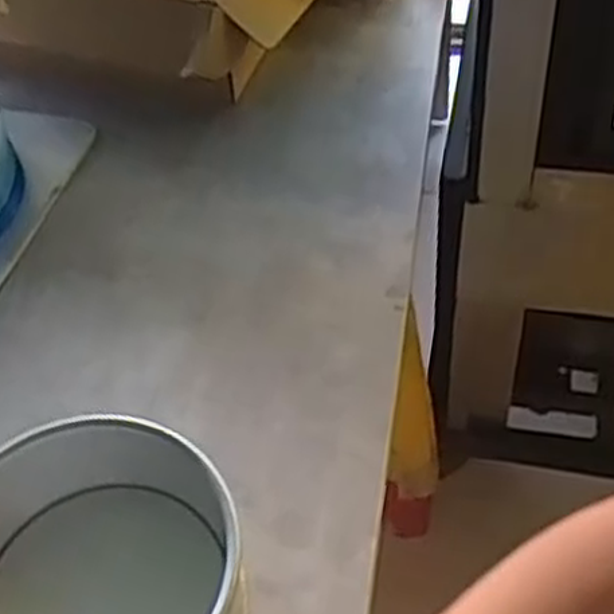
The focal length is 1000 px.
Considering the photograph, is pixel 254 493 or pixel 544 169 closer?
pixel 254 493

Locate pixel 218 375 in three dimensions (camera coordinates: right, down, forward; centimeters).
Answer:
(-6.8, 5.2, 75.9)

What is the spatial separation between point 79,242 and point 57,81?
0.595 ft

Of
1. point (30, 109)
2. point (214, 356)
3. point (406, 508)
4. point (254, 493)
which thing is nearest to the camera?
point (254, 493)

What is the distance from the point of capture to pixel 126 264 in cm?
84.4

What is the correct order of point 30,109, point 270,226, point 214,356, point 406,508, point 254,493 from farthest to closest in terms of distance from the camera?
point 406,508
point 30,109
point 270,226
point 214,356
point 254,493

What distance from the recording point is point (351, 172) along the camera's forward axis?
2.951 feet

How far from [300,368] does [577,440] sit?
700mm

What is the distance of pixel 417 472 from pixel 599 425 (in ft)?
0.871

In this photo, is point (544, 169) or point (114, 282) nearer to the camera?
point (114, 282)

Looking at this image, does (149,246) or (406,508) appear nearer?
(149,246)

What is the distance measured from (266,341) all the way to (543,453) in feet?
2.231

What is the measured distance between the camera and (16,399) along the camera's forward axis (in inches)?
29.58

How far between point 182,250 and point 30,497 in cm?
27.1

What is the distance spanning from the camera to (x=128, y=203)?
2.855 ft

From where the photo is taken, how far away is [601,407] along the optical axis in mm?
1343

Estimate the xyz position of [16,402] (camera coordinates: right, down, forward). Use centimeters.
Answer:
(-22.0, 7.2, 75.1)

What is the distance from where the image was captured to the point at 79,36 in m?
0.898

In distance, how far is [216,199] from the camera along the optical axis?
876mm

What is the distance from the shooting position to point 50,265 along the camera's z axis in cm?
84.0

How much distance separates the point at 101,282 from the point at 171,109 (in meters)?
0.193

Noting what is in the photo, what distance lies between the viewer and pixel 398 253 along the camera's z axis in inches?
33.10

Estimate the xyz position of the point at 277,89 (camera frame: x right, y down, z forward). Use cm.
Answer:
(-2.8, -20.5, 92.8)
